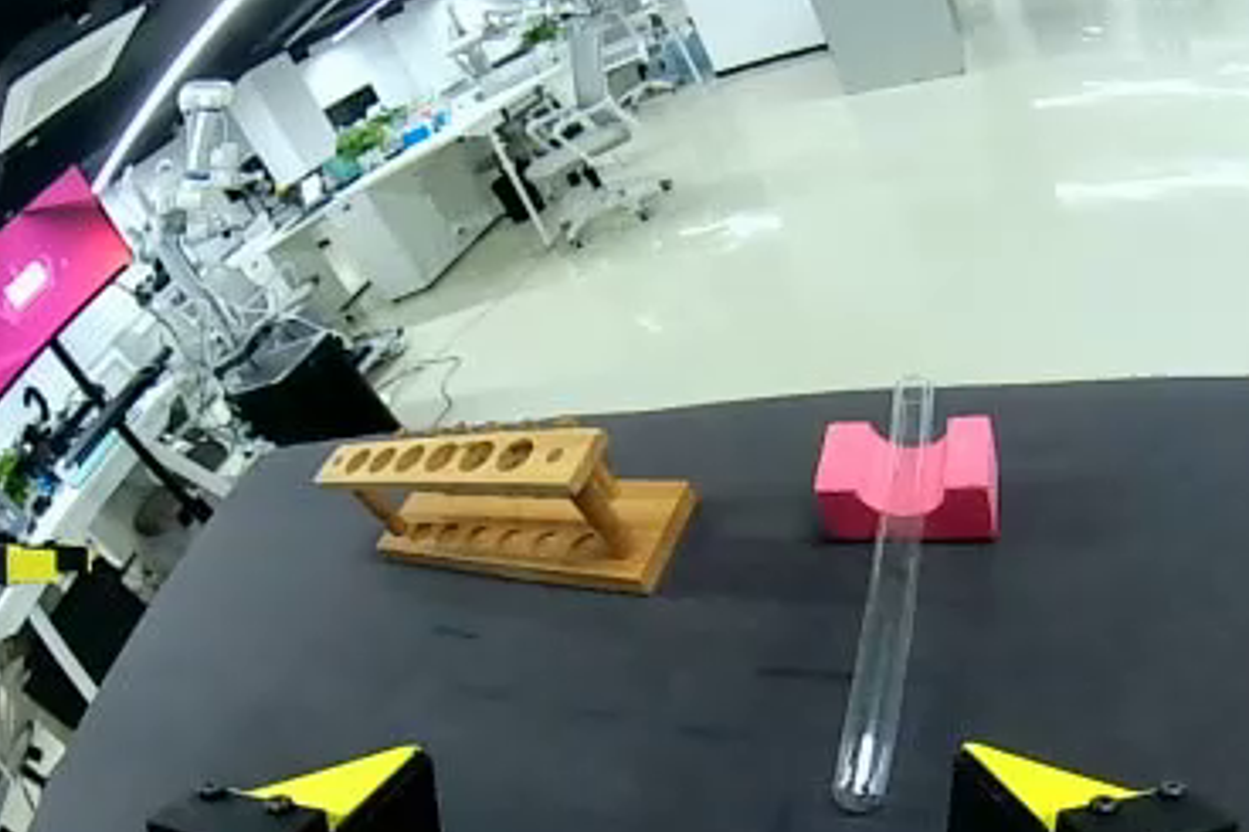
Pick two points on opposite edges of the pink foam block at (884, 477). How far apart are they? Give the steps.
Physical span ~ 8.1 cm
Edge pixels: (816, 477), (996, 477)
Apparent span = 996 - 816 = 180 px
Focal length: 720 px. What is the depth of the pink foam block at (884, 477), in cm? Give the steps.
Depth = focal length * physical span / apparent span = 720 * 8.1 / 180 = 32.4 cm
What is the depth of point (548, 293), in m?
2.809
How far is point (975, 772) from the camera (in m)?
0.105
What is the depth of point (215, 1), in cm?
309.5
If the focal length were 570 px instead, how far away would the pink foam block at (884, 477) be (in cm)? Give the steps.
Depth = focal length * physical span / apparent span = 570 * 8.1 / 180 = 25.6 cm
